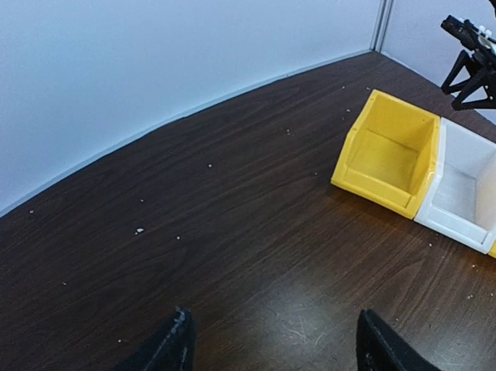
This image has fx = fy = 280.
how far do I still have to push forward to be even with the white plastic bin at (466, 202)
26.4 cm
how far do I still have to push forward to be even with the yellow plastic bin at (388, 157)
34.0 cm
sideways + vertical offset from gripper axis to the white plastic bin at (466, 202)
30.4 cm to the right / 9.9 cm down
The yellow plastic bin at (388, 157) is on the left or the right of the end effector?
right
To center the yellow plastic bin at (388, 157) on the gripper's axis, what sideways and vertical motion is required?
18.1 cm to the right / 5.4 cm down
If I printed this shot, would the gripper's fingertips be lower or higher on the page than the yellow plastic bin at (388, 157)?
lower
